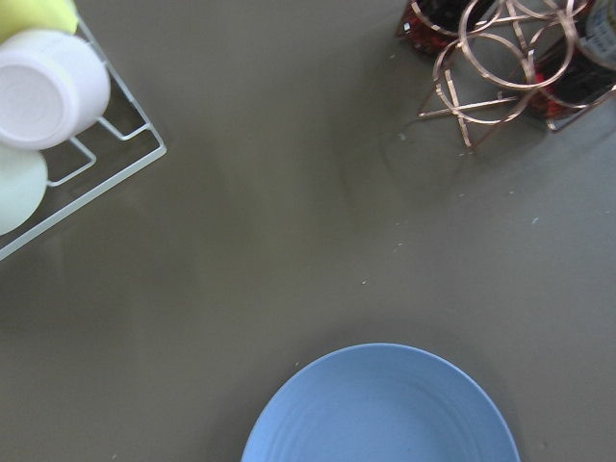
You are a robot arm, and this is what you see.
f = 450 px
Query: From pixel (561,102), how far is the plate @ (386,410)? (Unit: centimetres)
Result: Roughly 31 cm
Query: Depth to the plate @ (386,410), please. (Unit: centimetres)
Result: Roughly 38 cm
Query: the depth at pixel (200,37)? (Unit: centimetres)
Result: Roughly 45 cm
Query: I'm wondering how far pixel (200,37) is from pixel (260,42). (Unit: centimetres)
Result: Roughly 6 cm
Query: what depth is pixel (561,102) at
(Unit: centimetres)
Result: Roughly 39 cm
Query: Distance of pixel (95,320) relative to pixel (355,221)? (Unit: centimetres)
Result: Roughly 24 cm
Query: From this vantage point, how far off is pixel (185,56)? (Unit: centimetres)
Result: Roughly 44 cm
Query: Tell me the distance from the viewpoint to pixel (298,134). (Unit: centimetres)
Result: Roughly 43 cm
